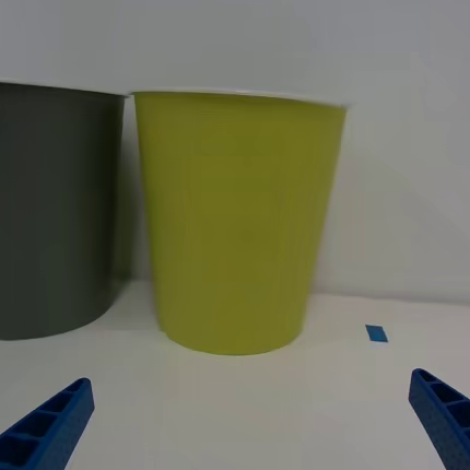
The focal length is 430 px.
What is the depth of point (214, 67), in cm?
47.6
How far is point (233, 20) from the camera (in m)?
0.46
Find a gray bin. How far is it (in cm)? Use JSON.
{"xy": [54, 172], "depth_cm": 36.2}
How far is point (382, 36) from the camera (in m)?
0.46
